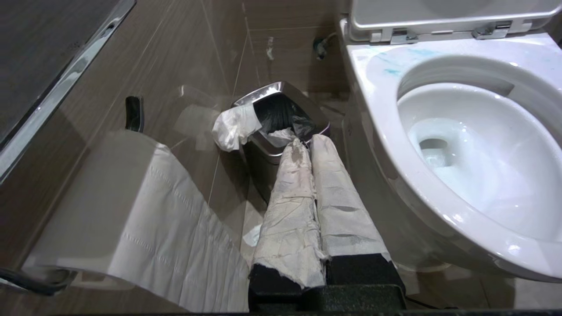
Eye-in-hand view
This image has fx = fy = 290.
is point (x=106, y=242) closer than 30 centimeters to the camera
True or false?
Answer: true
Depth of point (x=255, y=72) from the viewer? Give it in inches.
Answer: 41.9 inches
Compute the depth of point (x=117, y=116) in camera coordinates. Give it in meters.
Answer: 0.294 meters
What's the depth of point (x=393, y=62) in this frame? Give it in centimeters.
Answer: 55.1 centimeters
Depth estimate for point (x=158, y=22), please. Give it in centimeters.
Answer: 37.5 centimeters
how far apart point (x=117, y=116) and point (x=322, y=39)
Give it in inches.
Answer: 31.8 inches
